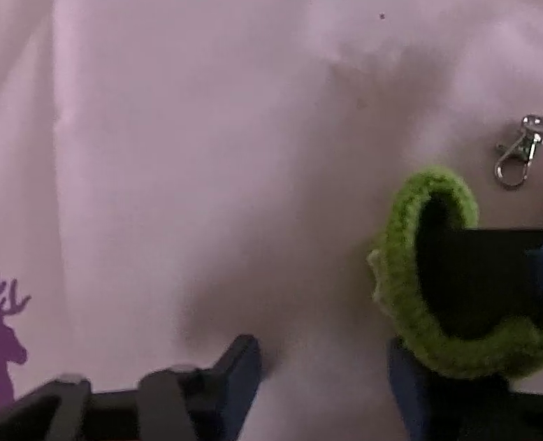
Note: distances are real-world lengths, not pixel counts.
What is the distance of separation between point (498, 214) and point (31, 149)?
0.19 m

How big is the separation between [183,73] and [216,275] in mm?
89

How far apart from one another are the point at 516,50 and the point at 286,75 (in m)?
0.10

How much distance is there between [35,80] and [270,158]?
11.8 cm

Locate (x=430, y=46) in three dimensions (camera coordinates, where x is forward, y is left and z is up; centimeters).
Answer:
(20.7, -6.7, 7.5)

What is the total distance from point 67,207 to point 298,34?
0.12m

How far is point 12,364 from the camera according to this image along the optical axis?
0.17m

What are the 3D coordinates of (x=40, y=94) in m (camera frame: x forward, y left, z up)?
(0.212, 0.104, 0.055)

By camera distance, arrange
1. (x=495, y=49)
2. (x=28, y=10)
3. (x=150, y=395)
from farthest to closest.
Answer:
(x=28, y=10), (x=495, y=49), (x=150, y=395)

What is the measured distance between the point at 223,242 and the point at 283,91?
0.07 metres

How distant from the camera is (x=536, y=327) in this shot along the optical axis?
0.10m

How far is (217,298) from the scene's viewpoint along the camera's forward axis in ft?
0.57

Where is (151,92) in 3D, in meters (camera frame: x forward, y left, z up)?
(0.208, 0.050, 0.052)

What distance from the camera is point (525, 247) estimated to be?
0.325 feet

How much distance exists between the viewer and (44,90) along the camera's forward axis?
0.696 feet

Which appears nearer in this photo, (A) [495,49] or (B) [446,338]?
(B) [446,338]

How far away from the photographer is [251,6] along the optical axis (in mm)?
224

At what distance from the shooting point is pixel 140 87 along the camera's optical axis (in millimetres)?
209

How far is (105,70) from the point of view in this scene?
0.703ft

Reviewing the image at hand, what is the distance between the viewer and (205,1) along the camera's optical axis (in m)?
0.23

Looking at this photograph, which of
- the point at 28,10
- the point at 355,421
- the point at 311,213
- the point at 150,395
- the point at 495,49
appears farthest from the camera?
the point at 28,10

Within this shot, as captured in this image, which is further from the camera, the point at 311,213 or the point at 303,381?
the point at 311,213

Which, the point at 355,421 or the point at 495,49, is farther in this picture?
the point at 495,49
